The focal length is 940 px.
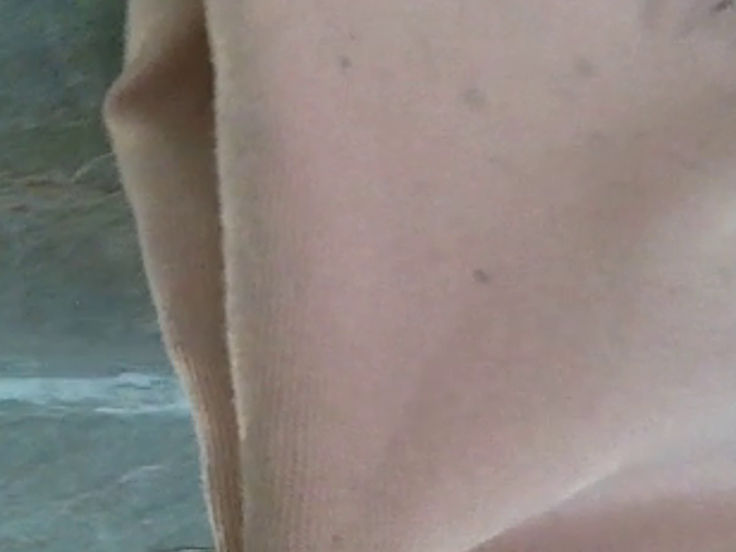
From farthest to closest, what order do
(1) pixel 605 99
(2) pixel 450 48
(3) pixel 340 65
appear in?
(1) pixel 605 99 > (2) pixel 450 48 > (3) pixel 340 65

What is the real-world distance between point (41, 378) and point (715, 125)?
160mm

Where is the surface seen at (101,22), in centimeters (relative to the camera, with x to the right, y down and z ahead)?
(-4.3, -4.1, 14.8)

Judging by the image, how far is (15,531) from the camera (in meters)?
0.160

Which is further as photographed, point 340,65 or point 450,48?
point 450,48

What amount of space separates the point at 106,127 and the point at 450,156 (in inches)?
2.57

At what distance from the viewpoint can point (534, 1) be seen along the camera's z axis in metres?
0.197

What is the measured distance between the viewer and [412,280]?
160mm

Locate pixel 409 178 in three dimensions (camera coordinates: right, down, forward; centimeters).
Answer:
(0.7, -1.8, 17.2)

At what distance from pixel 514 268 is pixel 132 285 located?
0.238ft

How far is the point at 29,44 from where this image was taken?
0.466 ft

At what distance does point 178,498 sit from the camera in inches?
7.06

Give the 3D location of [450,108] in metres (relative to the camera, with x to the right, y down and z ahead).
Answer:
(0.015, -0.032, 0.184)

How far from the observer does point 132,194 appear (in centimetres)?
14.6

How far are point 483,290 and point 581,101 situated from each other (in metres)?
0.056

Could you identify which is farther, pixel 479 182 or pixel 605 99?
pixel 605 99

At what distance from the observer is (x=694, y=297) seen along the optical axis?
0.211 meters

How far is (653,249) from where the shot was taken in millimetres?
209

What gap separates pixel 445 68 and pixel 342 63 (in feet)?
0.089

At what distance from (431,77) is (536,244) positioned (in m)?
0.039

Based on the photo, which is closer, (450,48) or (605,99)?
(450,48)

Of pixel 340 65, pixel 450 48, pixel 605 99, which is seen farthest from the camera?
pixel 605 99

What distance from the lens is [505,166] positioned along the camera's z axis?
192 mm
